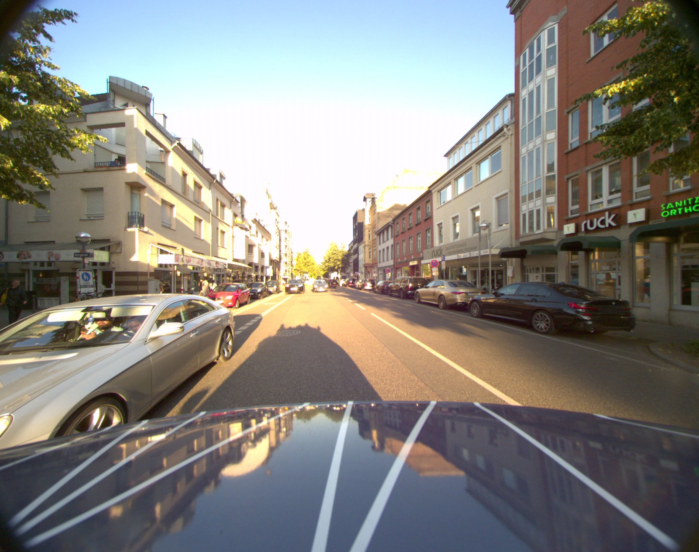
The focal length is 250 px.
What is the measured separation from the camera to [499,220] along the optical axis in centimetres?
1477

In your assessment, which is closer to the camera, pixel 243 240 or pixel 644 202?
pixel 644 202

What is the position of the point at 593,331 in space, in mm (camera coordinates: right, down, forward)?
(5674, 1234, 5734)

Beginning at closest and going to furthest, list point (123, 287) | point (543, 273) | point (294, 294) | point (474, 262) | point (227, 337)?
point (227, 337) → point (543, 273) → point (123, 287) → point (474, 262) → point (294, 294)

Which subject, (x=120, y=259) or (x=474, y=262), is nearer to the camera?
(x=120, y=259)

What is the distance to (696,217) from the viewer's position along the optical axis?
6882 mm

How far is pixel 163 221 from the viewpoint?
1531 cm

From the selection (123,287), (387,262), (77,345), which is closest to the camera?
(77,345)

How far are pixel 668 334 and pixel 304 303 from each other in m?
15.2

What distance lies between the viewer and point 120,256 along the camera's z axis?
12.8m

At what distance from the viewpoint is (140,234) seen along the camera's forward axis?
13.0m

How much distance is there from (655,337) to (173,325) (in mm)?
11405

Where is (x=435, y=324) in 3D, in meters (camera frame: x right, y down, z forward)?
(2.98, 1.59, 8.59)

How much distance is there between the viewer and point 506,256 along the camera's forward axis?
12.5 m

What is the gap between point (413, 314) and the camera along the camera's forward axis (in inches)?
434

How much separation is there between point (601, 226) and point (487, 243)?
4957mm

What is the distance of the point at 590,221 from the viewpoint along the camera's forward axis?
9.62 metres

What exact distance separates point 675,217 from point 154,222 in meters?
21.9

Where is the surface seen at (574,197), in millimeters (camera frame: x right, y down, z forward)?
(9573, -3458, 10536)

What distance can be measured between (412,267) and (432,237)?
6.09 meters

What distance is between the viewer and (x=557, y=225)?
426 inches

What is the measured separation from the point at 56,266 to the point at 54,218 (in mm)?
2621

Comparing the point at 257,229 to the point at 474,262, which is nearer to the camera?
the point at 474,262
